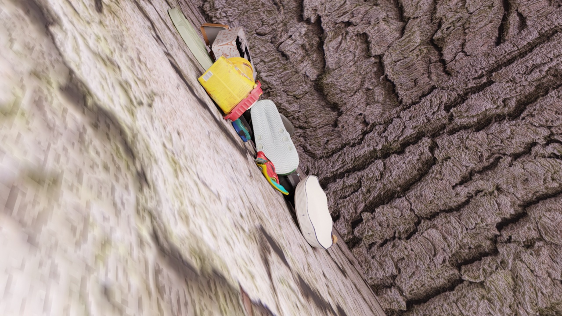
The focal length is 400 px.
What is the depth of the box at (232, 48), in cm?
130.4
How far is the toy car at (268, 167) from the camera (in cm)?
106.1
